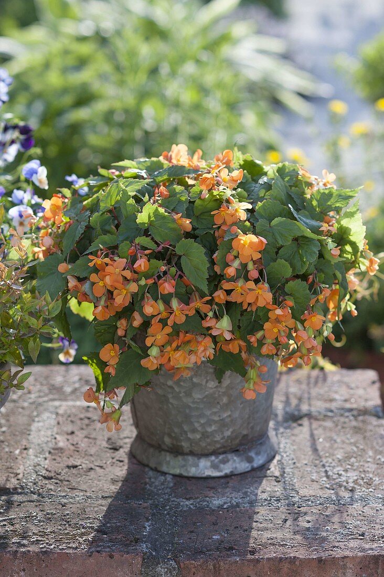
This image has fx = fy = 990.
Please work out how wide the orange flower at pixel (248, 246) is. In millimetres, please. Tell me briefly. About 36 mm.
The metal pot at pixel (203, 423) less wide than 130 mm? no
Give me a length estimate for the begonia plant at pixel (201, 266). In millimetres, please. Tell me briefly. It measures roughly 384 mm.
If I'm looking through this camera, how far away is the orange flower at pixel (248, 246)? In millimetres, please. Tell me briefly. About 1082 mm from the camera.
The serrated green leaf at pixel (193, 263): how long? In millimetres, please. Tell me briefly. 65 mm end to end.
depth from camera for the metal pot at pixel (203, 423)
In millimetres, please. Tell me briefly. 1227 mm, roughly.
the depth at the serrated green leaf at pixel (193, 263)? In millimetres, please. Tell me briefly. I'd say 1094 mm.
